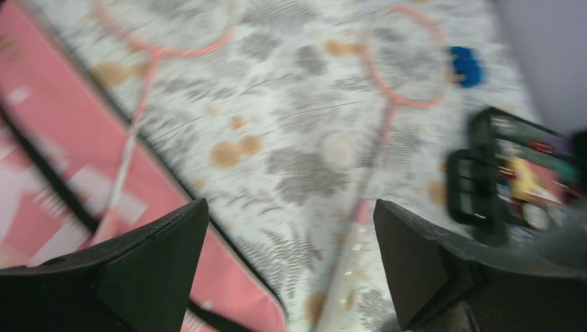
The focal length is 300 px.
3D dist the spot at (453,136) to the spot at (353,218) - 11.4 in
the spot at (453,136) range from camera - 22.6 in
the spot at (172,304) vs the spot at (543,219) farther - The spot at (543,219)
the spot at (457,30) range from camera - 26.9 in
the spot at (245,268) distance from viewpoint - 14.1 in
